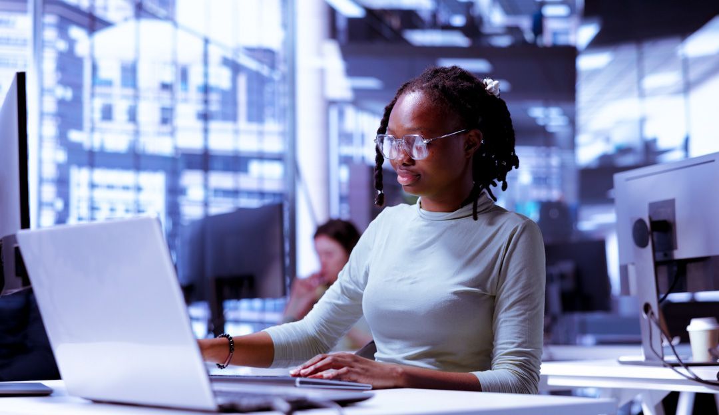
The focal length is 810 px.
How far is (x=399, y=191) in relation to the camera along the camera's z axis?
4.67 meters

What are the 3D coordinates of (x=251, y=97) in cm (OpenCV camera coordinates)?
(-75, -76, 558)

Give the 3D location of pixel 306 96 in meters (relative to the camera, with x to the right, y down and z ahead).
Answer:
(-0.41, -0.86, 6.27)

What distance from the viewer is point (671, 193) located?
220cm

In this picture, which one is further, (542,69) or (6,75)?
(542,69)

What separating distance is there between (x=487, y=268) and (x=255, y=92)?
4333mm

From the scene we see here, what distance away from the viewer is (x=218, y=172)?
5184 millimetres

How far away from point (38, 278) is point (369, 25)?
5783mm

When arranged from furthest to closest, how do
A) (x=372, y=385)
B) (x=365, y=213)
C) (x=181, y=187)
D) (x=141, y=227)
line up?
1. (x=365, y=213)
2. (x=181, y=187)
3. (x=372, y=385)
4. (x=141, y=227)

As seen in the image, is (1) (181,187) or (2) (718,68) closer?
(1) (181,187)

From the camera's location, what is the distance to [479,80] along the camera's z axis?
176 cm

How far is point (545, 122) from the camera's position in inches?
275

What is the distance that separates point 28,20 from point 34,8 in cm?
7

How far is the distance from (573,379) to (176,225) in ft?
9.98

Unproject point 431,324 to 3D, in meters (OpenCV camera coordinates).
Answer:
(0.14, 0.22, 1.53)

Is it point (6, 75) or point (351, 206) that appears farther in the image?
point (351, 206)

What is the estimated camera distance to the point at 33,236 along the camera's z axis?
1022mm

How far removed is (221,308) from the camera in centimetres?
354

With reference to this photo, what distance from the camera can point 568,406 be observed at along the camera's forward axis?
1008 mm

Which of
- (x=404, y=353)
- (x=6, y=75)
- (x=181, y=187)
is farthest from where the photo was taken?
(x=181, y=187)

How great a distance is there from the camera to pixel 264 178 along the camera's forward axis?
18.8 ft

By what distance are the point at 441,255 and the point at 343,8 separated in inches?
206

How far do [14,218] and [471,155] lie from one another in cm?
89
